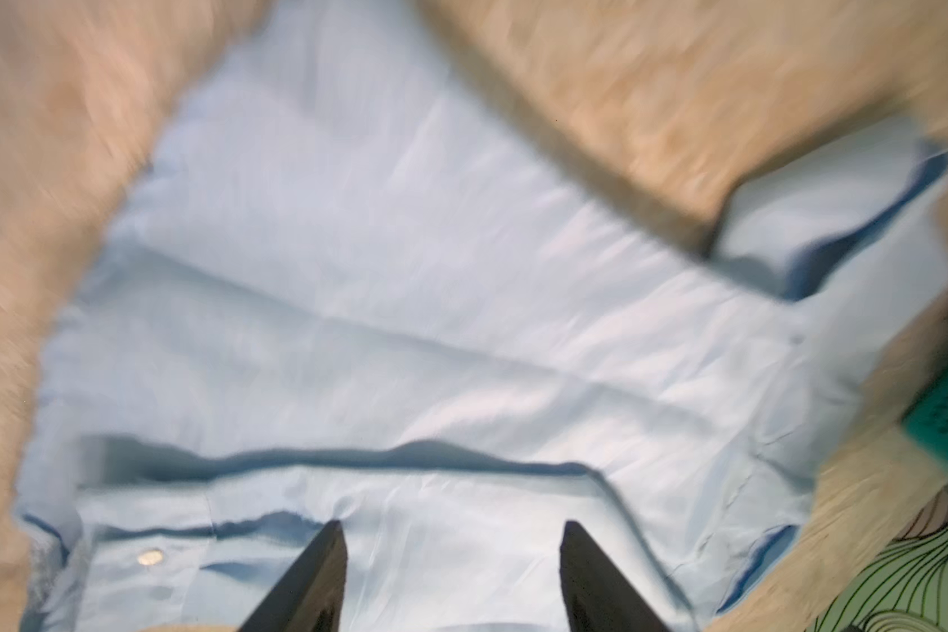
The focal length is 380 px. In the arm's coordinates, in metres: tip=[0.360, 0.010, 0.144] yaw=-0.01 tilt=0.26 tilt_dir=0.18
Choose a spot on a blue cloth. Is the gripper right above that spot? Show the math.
Blue cloth: at (371, 331)
Where the gripper would land: (386, 313)
Error right in the image ≈ -0.009 m
Error up in the image ≈ -0.009 m
Image right, in the arm's axes = (cos(yaw), sin(yaw)) = (cos(-0.01), sin(-0.01)) = (1.000, -0.010)
Image up, in the arm's axes = (-sin(yaw), cos(yaw)) = (0.010, 1.000)
Move = error right × image right + error up × image up = -0.009 × (1.000, -0.010) + (-0.009) × (0.010, 1.000) = (-0.009, -0.009) m
Target = tip + move = (0.360, 0.010) + (-0.009, -0.009) = (0.351, 0.001) m
Distance to move = √((-0.009)² + (-0.009)²) = 0.013 m
Lined up (within 0.02 m)? 0.013 < 0.02, so yes
